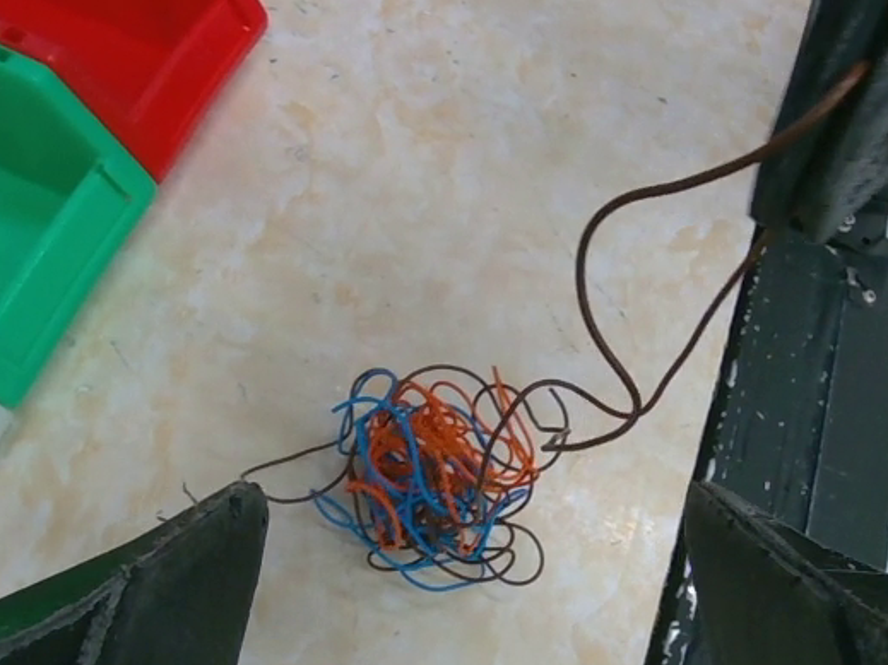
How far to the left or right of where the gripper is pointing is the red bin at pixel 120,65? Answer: 18.6 centimetres left
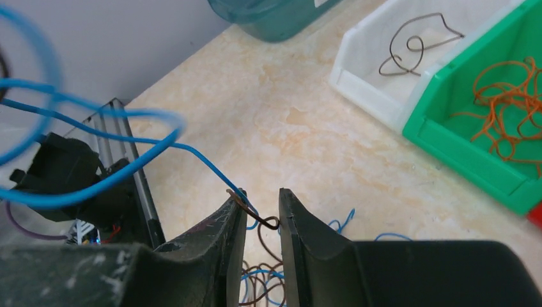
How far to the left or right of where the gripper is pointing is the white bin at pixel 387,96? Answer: 13.1 centimetres right
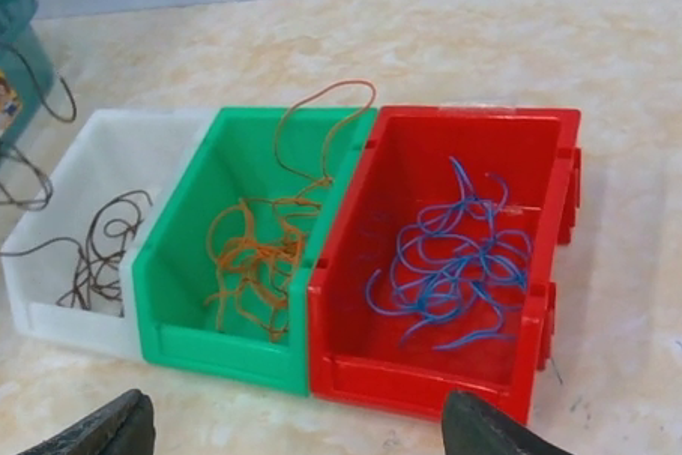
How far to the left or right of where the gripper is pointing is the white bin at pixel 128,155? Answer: 15.0 centimetres left
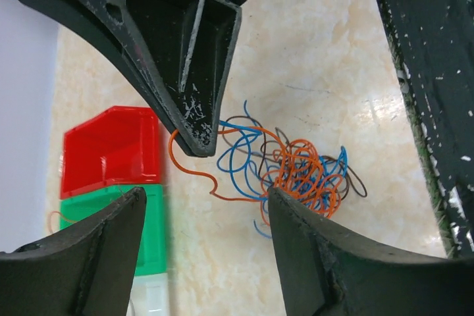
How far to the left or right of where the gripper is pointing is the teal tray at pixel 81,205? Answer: 20.0 centimetres left
